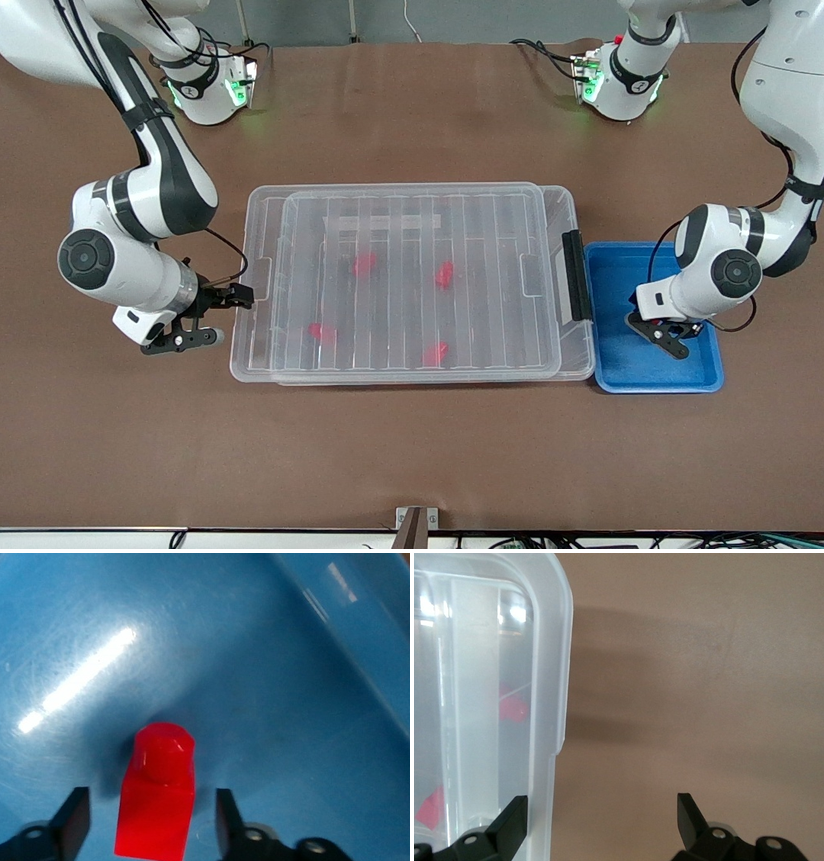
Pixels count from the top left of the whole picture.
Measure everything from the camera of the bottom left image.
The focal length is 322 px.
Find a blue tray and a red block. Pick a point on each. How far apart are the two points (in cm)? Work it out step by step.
Blue tray: at (277, 617), depth ≈ 14.4 cm
Red block: at (156, 799), depth ≈ 13.5 cm
Gap across the image ≈ 9.6 cm
Depth gap = 14.4 - 13.5 = 0.9 cm
Distance = sqrt(gap across the image^2 + depth gap^2) = sqrt(9.6^2 + 0.9^2) = 9.6 cm
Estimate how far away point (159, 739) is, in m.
0.135
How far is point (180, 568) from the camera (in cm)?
14.1
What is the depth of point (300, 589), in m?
0.140
